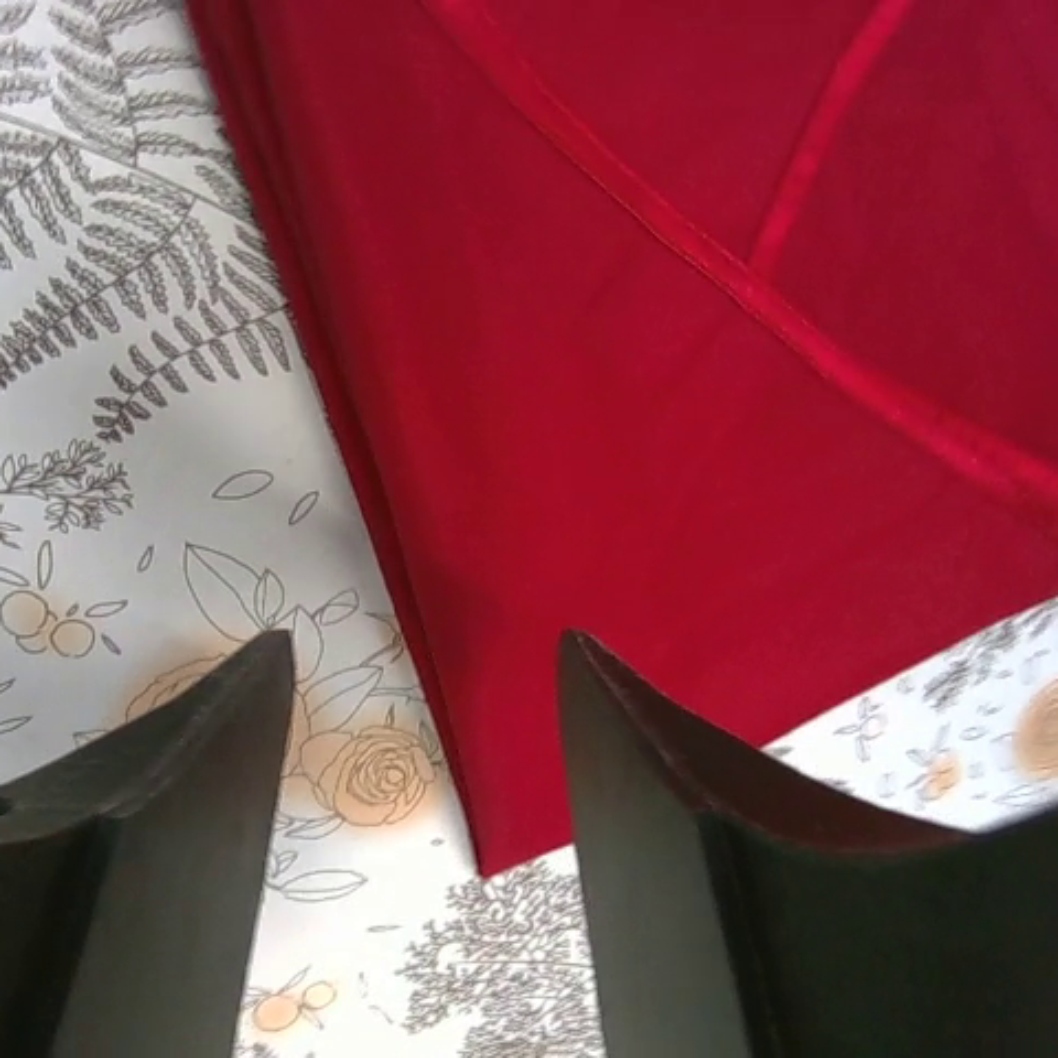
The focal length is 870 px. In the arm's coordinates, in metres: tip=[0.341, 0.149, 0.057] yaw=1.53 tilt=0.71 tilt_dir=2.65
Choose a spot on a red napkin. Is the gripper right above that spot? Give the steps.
Red napkin: pixel (717, 318)
Where the gripper would land: (351, 578)
Error right in the picture ~ 0.088 m
Error up in the picture ~ 0.057 m
Picture right, in the arm's axes = (cos(yaw), sin(yaw)) = (cos(1.53), sin(1.53)) = (0.041, 0.999)
Picture up, in the arm's axes = (-sin(yaw), cos(yaw)) = (-0.999, 0.041)
Move = error right * picture right + error up * picture up = 0.088 * (0.041, 0.999) + 0.057 * (-0.999, 0.041) = (-0.053, 0.090) m
Goal = tip + move = (0.341, 0.149) + (-0.053, 0.090) = (0.288, 0.239) m
Distance to move = sqrt((-0.053)**2 + 0.090**2) = 0.104 m
Lined up (within 0.02 m)? 0.104 >= 0.02, so no
